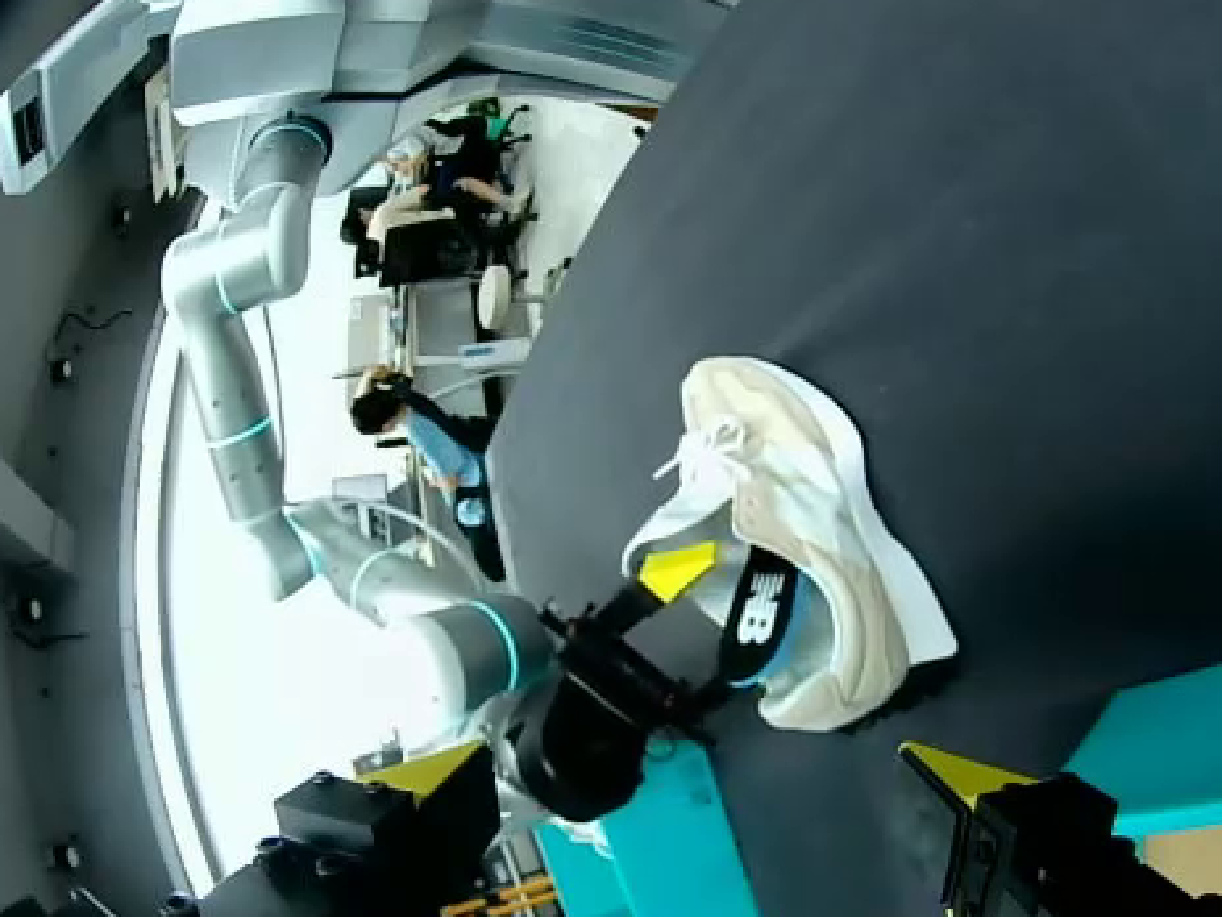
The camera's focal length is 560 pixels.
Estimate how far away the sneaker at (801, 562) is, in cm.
34.6
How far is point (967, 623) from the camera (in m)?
0.308
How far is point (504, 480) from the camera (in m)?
1.107
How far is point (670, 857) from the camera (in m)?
0.509
